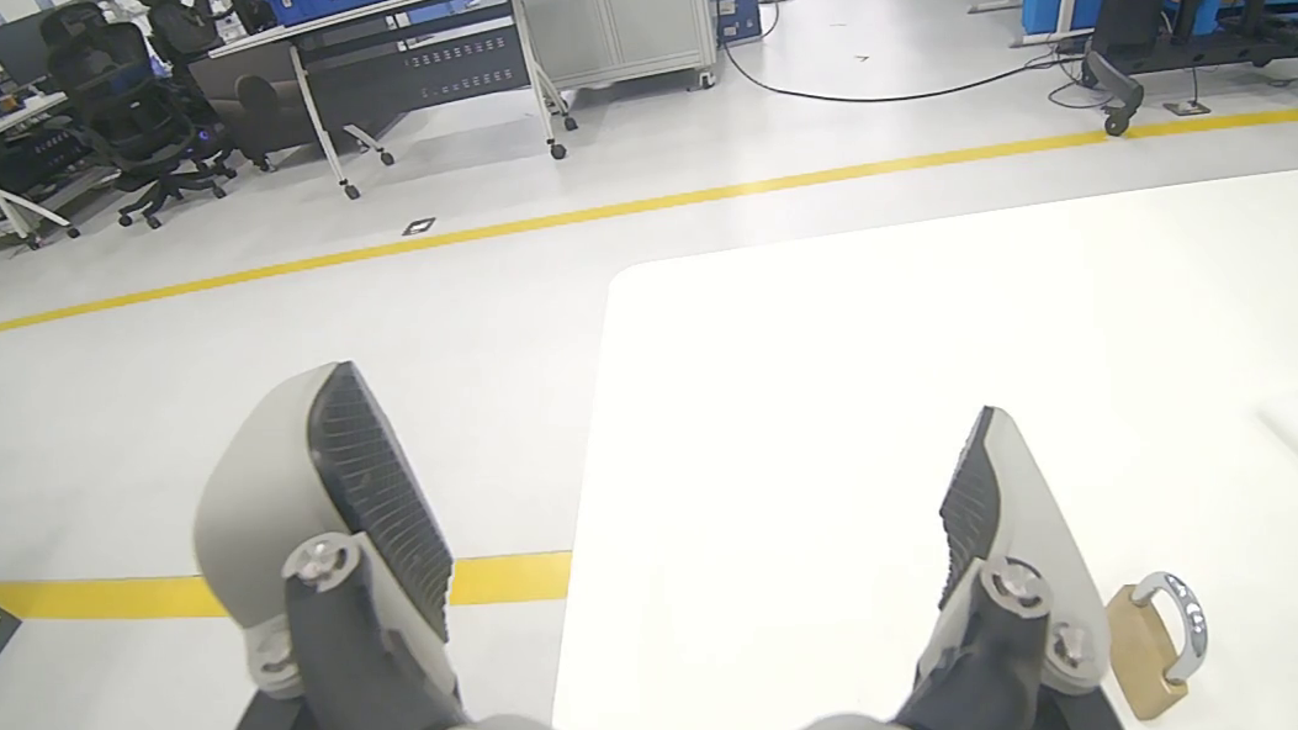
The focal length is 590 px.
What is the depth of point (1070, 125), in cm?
206.7
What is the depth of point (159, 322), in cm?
231.9
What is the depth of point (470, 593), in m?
1.151
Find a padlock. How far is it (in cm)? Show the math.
Position in the image: (1146, 655)
Edge pixels: (1133, 584), (1182, 697)
Apparent size = sqrt((1182 - 1133)^2 + (697 - 584)^2) = 123 px
Real size: about 4.4 cm
Depth = focal length * real size / apparent size = 590 * 4.4 / 123 = 21.1 cm
